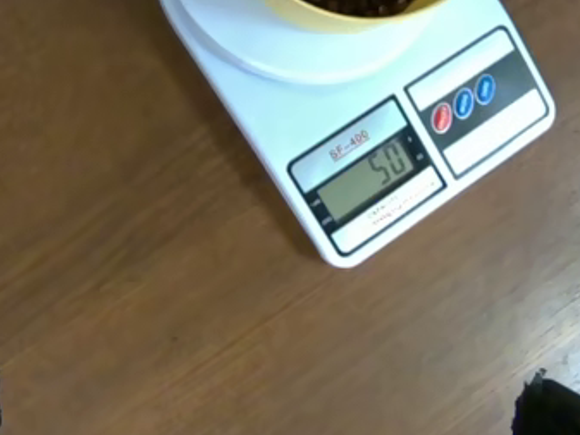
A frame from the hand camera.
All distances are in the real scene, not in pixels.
Euclidean the point at (64, 434)–the point at (420, 66): 256mm.
the point at (123, 289) depth (from camera): 278mm.
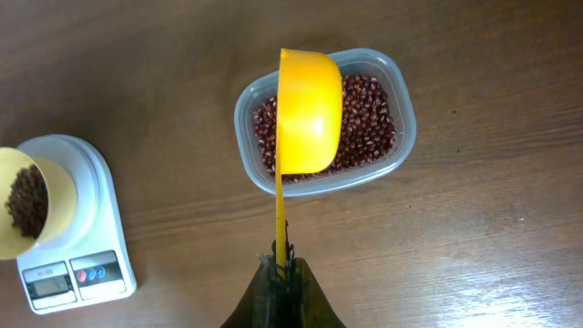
Euclidean the point at (511, 186)–the point at (521, 122): 67mm.
the point at (511, 186) depth (from camera): 306mm.
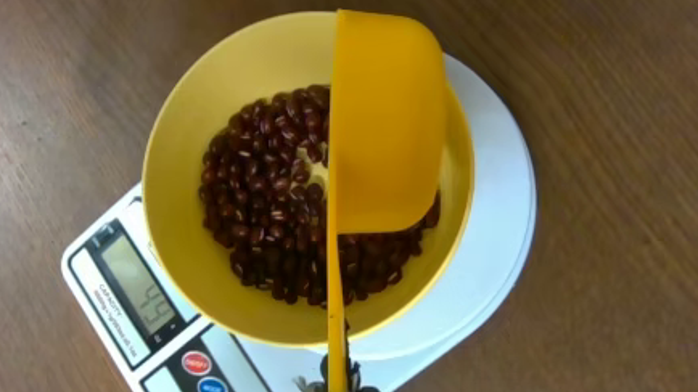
Euclidean the point at (449, 50)–the point at (269, 114): 106mm.
the point at (275, 185) depth (from camera): 220mm.
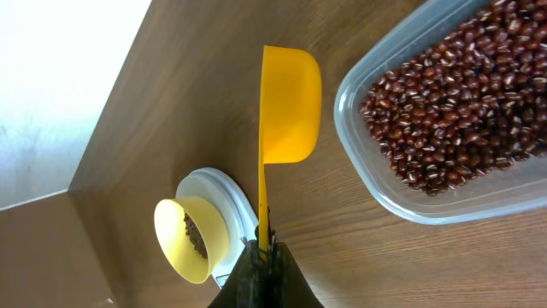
Euclidean the point at (215, 121)–the point at (60, 191): 890mm.
the point at (215, 121) depth (from camera): 389mm.
